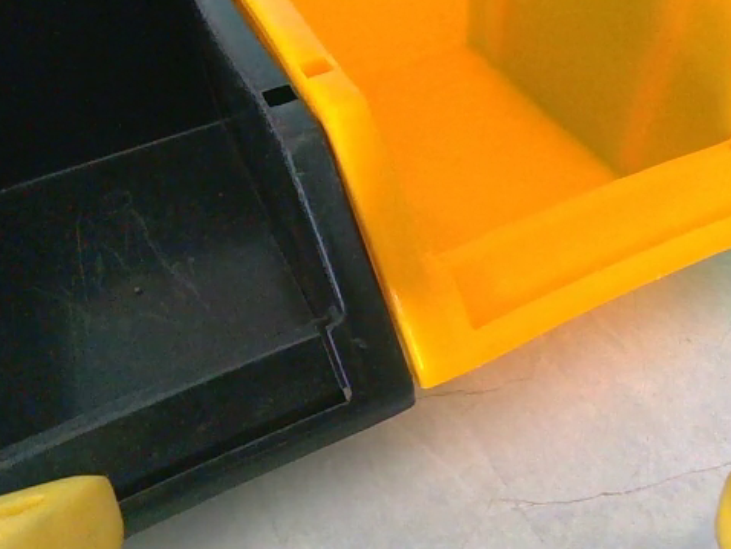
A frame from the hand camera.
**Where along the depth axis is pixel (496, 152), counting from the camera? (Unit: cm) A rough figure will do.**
The depth is 24 cm.

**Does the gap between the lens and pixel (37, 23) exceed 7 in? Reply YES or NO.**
YES

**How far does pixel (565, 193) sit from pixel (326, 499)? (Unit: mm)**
Looks like 136 mm.

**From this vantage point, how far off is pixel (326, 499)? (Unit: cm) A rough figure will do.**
Somewhere near 16 cm.

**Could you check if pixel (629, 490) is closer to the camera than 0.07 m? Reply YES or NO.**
NO

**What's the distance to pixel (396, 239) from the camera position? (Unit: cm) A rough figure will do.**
Close to 13 cm.

